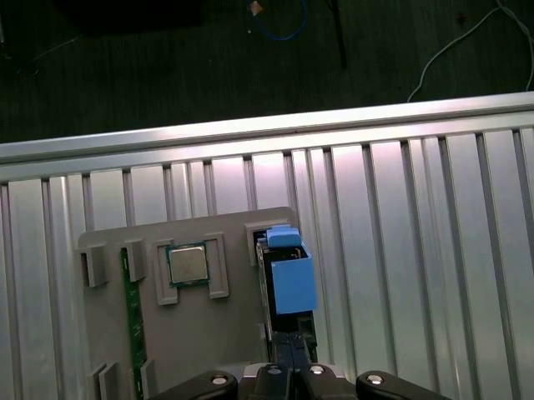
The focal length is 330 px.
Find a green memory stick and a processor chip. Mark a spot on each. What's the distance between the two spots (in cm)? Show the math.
Green memory stick: at (135, 328), depth ≈ 29.0 cm
Processor chip: at (188, 263), depth ≈ 29.7 cm
Difference across the image ≈ 7.3 cm
Depth difference = 29.7 - 29.0 = 0.7 cm
Total distance = √(difference across the image² + depth difference²) = √(7.3² + 0.7²) = 7.3 cm
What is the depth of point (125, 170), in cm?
32.4
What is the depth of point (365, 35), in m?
1.192
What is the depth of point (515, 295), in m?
0.325
